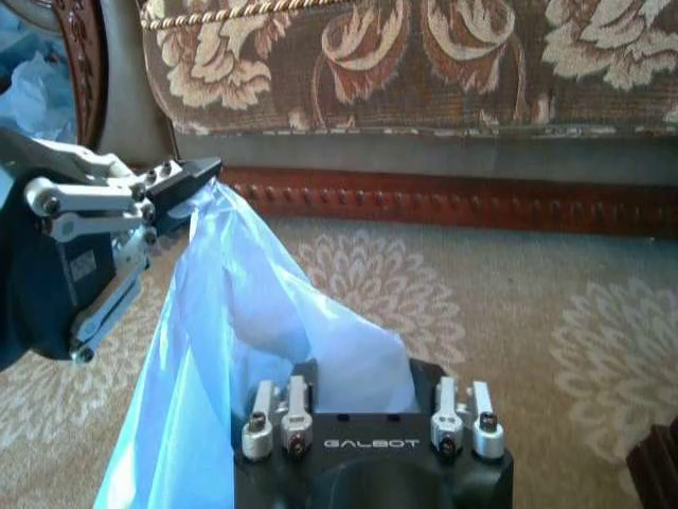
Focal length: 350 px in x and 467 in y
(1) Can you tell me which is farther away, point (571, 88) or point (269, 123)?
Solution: point (269, 123)
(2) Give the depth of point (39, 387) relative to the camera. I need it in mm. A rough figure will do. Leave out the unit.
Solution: 627
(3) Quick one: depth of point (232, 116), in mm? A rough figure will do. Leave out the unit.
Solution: 602
